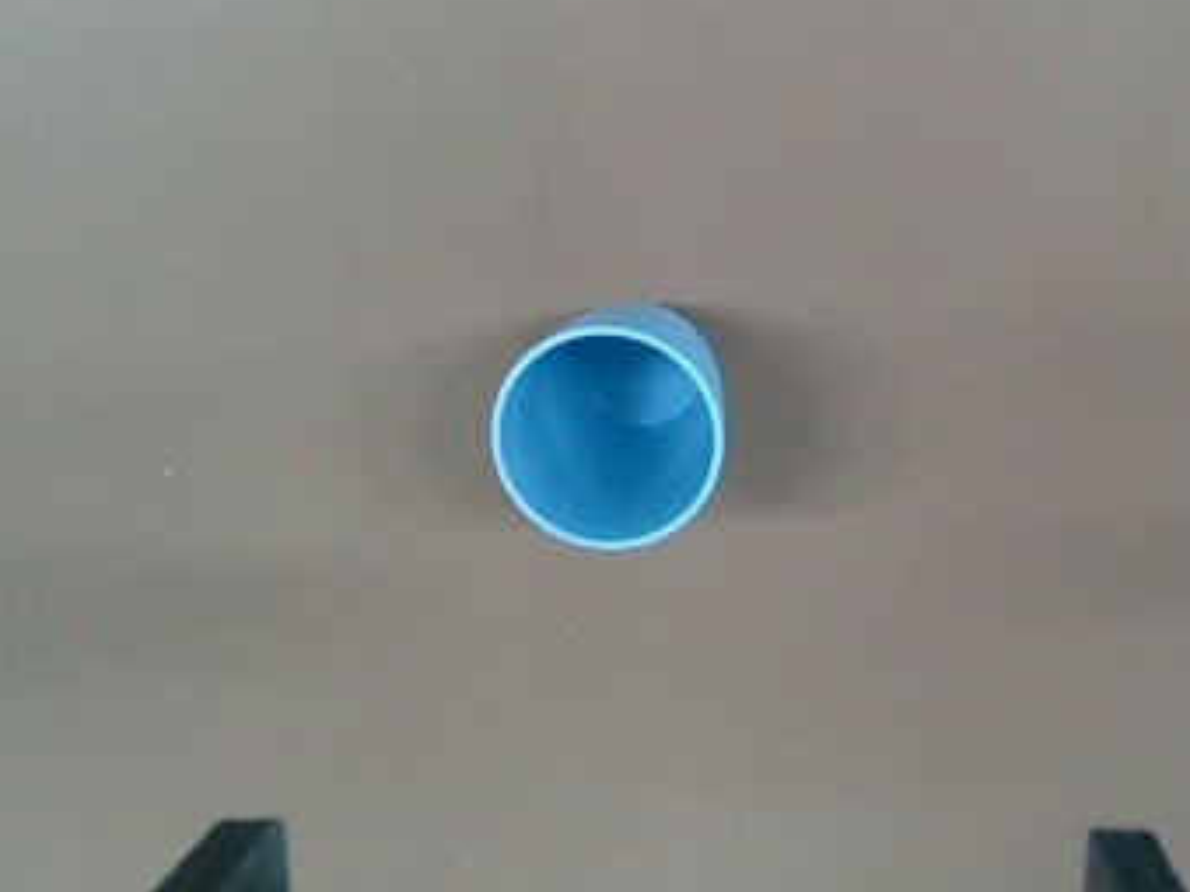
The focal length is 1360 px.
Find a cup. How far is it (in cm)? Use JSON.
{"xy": [614, 407], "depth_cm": 55.8}
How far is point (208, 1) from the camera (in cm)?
52.5
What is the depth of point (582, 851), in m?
0.610
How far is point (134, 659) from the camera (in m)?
0.591
